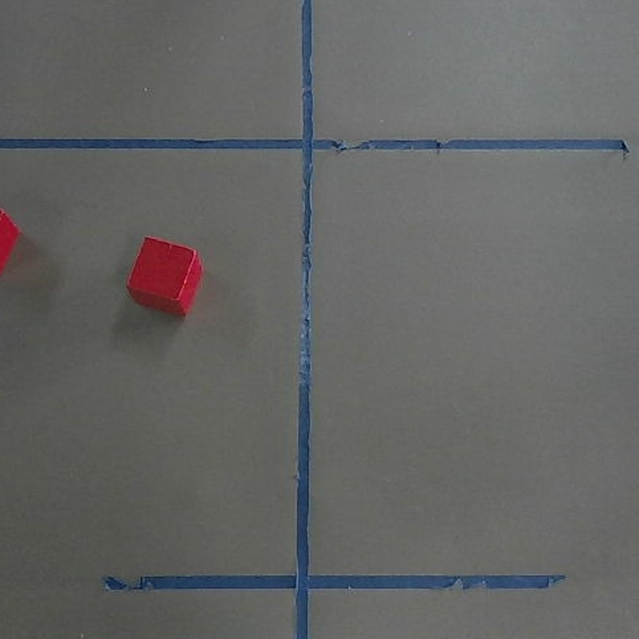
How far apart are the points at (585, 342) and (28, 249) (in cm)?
51.5
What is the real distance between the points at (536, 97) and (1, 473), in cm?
60.9
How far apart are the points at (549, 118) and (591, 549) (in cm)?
40.2
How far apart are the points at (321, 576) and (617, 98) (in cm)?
53.6
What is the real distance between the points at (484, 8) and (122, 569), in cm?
63.9
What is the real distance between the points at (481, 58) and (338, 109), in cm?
15.6
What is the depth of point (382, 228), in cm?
86.8
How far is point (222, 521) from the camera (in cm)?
77.0
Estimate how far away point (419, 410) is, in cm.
80.4
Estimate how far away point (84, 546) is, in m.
0.765
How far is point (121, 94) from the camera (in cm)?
91.9
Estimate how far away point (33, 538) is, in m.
0.766
